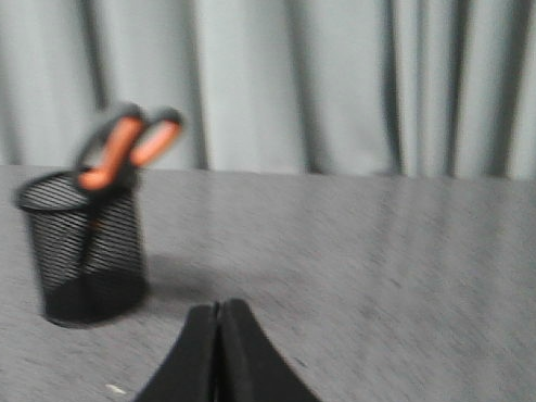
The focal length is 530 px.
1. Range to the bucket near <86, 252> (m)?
0.364
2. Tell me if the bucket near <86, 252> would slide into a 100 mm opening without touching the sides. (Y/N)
Y
